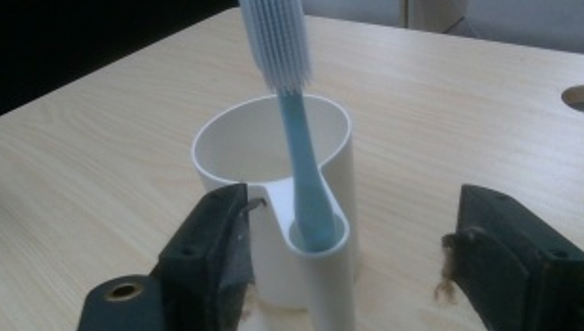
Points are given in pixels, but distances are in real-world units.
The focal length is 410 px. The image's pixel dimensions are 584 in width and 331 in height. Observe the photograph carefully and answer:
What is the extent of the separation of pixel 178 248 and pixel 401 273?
7.51 inches

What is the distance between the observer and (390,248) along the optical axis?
0.825 ft

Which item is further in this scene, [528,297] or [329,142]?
[329,142]

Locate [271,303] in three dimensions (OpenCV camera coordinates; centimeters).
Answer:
(-1.2, 7.8, 23.0)

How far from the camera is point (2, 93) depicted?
62.0cm

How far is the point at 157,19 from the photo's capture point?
2.530 feet

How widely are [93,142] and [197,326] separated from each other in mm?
387

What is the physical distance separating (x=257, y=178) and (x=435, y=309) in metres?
0.122

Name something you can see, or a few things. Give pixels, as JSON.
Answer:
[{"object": "toothbrush", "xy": [290, 101]}]

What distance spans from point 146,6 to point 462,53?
56.3cm

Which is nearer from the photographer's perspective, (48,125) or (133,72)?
(48,125)

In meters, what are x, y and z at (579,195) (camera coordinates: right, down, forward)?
(0.189, 0.020, 0.257)

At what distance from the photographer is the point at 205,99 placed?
44.5cm

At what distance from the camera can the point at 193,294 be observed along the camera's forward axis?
70mm

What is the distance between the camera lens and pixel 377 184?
29.9cm

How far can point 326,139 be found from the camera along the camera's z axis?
0.718ft

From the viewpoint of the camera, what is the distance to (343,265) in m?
0.141

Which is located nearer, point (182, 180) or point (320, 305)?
point (320, 305)
